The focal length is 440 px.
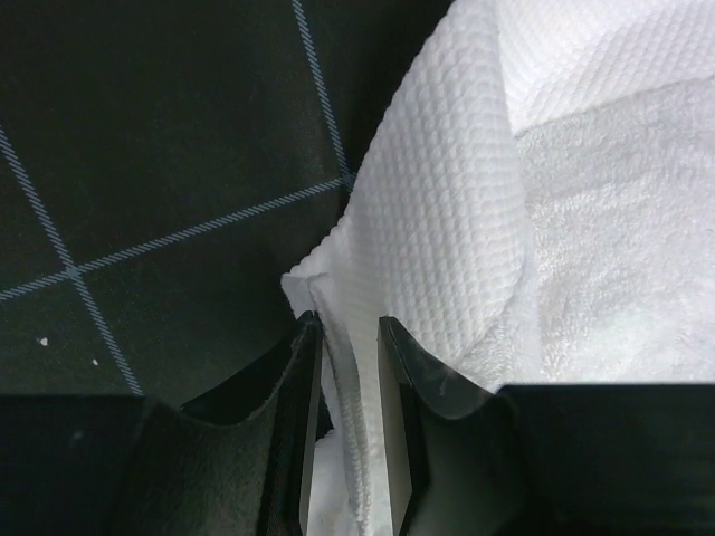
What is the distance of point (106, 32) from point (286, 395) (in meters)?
0.133

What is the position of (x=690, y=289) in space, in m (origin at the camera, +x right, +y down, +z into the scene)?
(0.126, 0.007, 0.165)

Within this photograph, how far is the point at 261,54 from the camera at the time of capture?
153 millimetres

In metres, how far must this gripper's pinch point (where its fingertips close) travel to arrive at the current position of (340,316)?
0.019

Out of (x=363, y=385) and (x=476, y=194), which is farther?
(x=363, y=385)

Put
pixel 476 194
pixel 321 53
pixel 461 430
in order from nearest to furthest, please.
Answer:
pixel 461 430, pixel 476 194, pixel 321 53

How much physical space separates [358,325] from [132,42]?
12.2cm

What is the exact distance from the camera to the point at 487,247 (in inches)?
5.47

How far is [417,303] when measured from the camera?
0.147m

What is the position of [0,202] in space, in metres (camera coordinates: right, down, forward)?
(-0.117, -0.022, 0.141)

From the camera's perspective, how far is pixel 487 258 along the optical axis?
0.458ft

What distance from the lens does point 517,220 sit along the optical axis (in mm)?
147

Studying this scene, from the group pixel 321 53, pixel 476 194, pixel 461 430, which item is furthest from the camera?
pixel 321 53

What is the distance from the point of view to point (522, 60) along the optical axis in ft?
0.518

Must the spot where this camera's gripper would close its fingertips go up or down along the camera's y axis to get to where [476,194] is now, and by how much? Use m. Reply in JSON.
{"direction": "up", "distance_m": 0.041}

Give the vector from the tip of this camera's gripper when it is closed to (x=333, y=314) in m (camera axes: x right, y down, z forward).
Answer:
(-0.006, -0.001, 0.020)

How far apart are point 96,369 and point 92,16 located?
12.1cm

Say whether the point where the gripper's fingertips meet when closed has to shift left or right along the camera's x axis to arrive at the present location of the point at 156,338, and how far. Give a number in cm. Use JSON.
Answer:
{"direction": "left", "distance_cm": 7.4}

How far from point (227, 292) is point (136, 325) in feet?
0.115

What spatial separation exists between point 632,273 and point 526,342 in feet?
0.166

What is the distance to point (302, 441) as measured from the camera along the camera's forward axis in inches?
3.25

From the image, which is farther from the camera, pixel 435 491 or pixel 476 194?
pixel 476 194

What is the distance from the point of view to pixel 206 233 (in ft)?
0.533

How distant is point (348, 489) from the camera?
17.3 centimetres

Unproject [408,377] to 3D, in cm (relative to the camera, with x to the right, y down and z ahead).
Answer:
(1.0, 2.2, 8.8)

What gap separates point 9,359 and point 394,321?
13.7 centimetres
